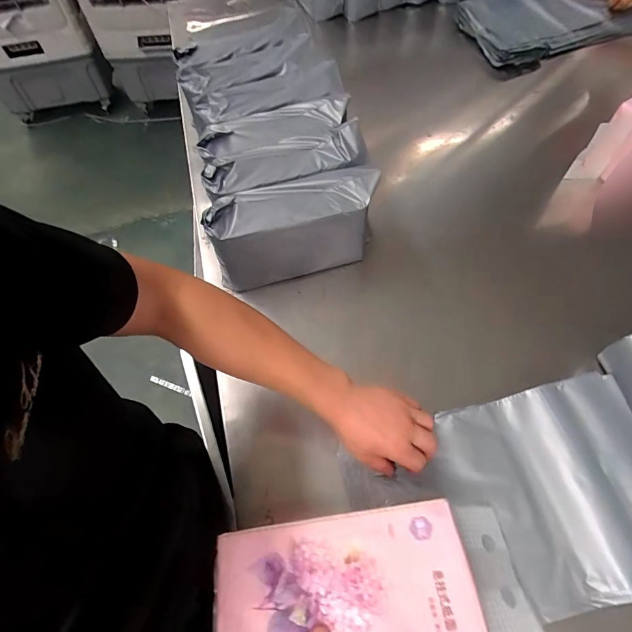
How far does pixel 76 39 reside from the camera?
1927mm

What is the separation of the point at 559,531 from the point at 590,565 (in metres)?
0.04

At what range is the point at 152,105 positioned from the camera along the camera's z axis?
85.01 inches

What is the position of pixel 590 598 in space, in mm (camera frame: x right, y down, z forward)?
(304, 312, 450)

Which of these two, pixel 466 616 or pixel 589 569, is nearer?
pixel 466 616

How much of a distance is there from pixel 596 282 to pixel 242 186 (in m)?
0.80

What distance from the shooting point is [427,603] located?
14.72 inches

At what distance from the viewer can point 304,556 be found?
40.8 cm

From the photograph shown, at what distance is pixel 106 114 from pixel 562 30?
220.9 cm

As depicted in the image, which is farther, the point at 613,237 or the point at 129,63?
the point at 129,63

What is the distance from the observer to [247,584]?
0.40 m

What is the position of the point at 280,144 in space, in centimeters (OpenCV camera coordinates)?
(-5.8, -27.8, 65.9)

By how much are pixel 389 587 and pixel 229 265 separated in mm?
458

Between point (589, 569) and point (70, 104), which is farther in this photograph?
point (70, 104)

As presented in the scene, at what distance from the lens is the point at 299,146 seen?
654 millimetres

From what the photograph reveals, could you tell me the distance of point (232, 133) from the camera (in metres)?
0.67

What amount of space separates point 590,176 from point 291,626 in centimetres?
87.3

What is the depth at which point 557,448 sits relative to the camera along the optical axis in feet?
1.74

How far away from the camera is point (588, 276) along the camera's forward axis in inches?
35.74

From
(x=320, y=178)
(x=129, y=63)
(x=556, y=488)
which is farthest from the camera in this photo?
(x=129, y=63)

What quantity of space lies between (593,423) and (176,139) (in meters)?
2.32

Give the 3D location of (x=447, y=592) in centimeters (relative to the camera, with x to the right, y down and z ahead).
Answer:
(12.2, 25.7, 37.9)

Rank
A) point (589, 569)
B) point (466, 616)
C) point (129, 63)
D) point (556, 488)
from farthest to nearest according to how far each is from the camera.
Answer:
point (129, 63) > point (556, 488) > point (589, 569) > point (466, 616)
